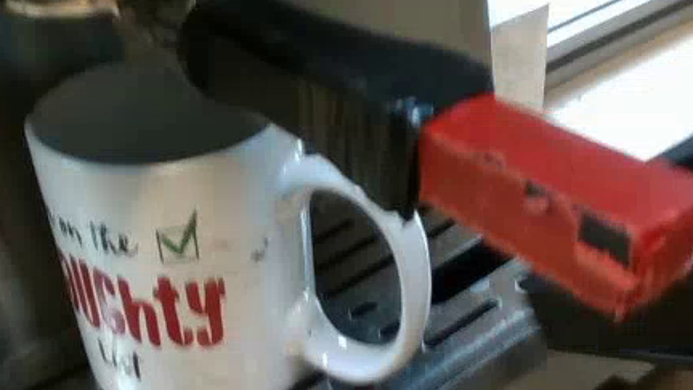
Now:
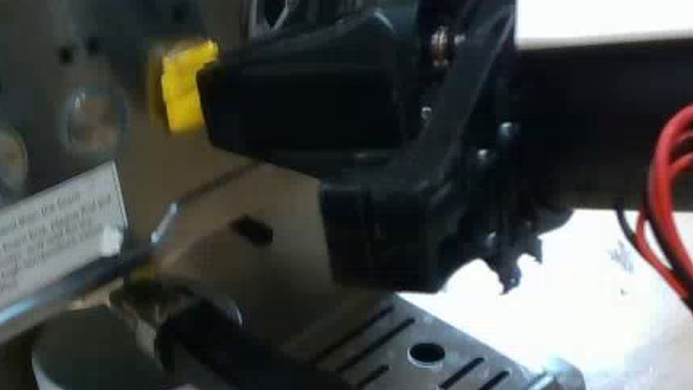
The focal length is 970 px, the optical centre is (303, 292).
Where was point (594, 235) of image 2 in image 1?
out of view
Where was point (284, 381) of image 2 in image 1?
[368, 56]
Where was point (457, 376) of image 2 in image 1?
hidden
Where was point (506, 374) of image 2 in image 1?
hidden
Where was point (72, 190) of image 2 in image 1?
out of view
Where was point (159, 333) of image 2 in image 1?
[186, 26]
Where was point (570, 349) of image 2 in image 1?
hidden
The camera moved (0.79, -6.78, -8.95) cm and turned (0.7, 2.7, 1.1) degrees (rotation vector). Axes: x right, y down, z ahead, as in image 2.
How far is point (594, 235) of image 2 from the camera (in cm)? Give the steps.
Match in image 1: out of view, so can't triangulate
Depth by eye ≈ 68.0 cm
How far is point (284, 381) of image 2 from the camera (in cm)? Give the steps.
Match in image 1: (368, 56)
Lens distortion: small
Corrected for the turn = (368, 56) rotated by (-0.7, -2.7, -1.1) degrees = (318, 68)
Disparity in y = 68 − 381 = -313 px
Pixels from centre = 68 − 292 = -224 px
Depth = (focal length × move down − pixels from centre × move ahead) / disparity = (970 × (-6.78) − (-224) × (-8.95)) / (-313) = (-6576.6 − 2004.8) / (-313) = -8581.4 / (-313) = 27.4 cm
